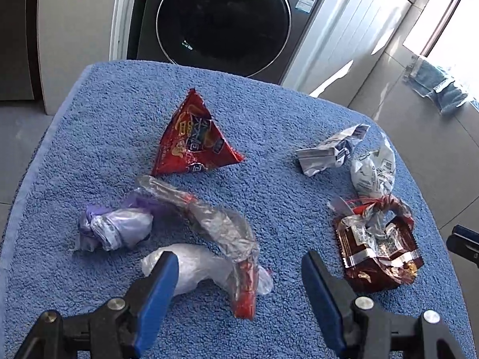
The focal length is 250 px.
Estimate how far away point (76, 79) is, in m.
0.722
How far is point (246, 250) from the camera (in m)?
0.131
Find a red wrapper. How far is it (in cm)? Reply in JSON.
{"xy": [193, 145], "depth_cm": 22.9}
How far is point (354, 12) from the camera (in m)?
0.734
